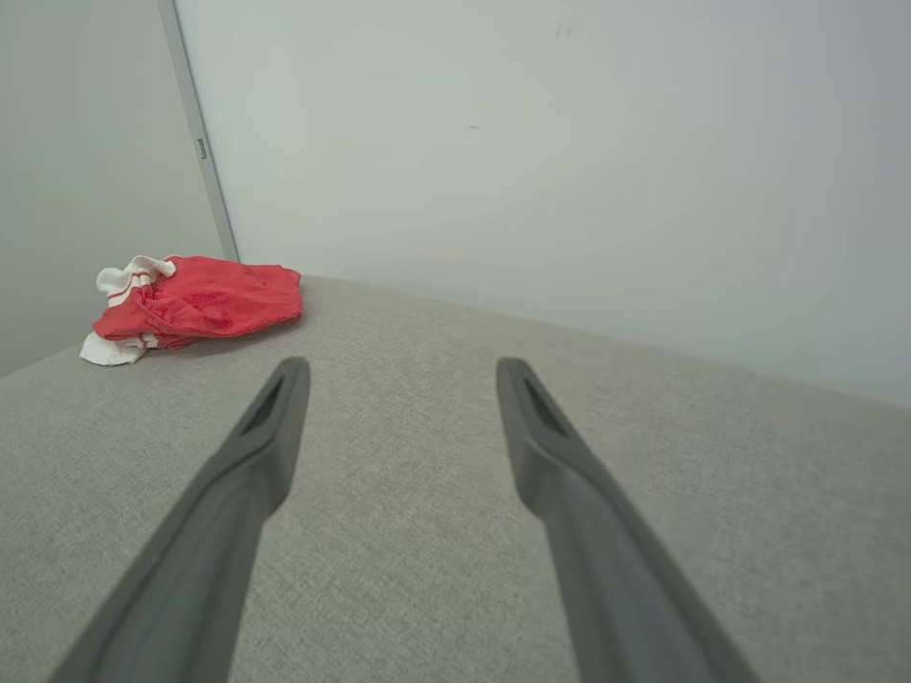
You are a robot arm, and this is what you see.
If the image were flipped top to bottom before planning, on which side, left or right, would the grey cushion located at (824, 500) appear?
Right.
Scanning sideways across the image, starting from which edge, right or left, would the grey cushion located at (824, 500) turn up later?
Left.
